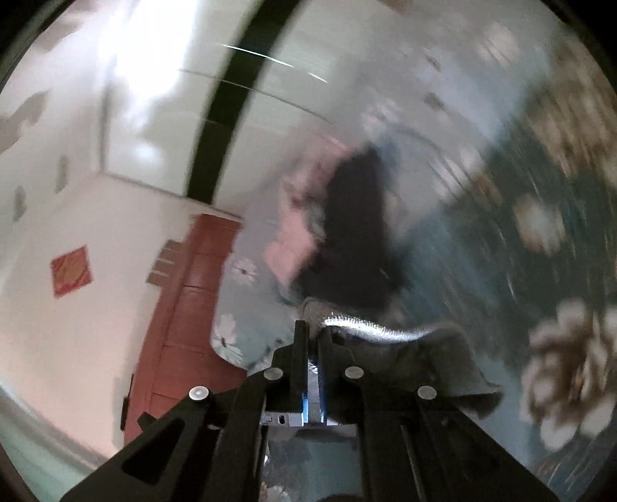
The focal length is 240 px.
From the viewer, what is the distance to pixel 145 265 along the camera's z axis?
1342mm

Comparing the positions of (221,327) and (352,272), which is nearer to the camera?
(352,272)

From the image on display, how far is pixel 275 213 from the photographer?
1261 millimetres

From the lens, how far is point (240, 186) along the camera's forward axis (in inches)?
70.50

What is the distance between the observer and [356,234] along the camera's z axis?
1.524ft

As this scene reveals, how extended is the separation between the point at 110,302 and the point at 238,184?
1.30 metres

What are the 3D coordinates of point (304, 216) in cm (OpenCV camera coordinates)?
(-1.0, -13.6, 65.2)

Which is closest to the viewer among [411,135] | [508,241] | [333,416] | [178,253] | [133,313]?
[333,416]

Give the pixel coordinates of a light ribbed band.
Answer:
[366, 326]

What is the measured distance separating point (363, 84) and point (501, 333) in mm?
1156

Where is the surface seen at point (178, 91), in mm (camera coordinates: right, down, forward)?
(-934, -1249, 1174)

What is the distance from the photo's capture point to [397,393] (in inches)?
2.58

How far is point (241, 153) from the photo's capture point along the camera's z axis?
1.59m

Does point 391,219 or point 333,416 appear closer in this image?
point 333,416

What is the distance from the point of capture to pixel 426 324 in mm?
355

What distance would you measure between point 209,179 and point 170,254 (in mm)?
698

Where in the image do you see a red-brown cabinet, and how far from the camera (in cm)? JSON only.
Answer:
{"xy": [185, 309], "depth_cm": 116.6}

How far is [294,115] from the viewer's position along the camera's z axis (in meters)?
1.39

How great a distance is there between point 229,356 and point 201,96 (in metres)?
1.67
